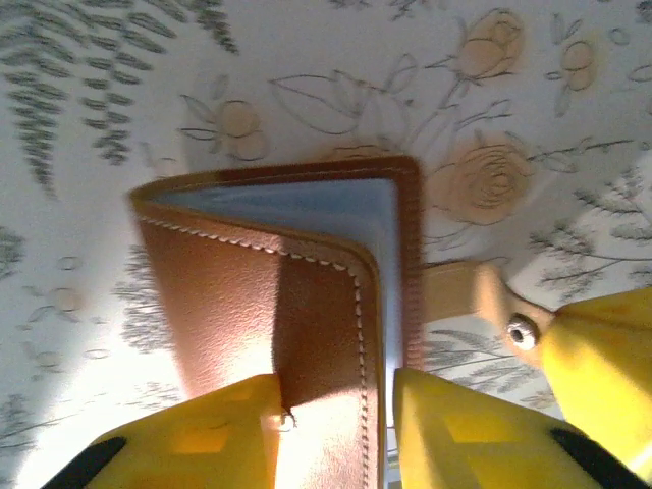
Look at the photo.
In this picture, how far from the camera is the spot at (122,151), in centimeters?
About 11.1cm.
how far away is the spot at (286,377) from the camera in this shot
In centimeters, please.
About 9.6cm.
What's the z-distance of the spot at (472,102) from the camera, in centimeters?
About 11.4cm.
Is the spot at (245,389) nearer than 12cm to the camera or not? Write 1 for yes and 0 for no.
1
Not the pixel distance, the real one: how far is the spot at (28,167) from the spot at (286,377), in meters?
About 0.093m.
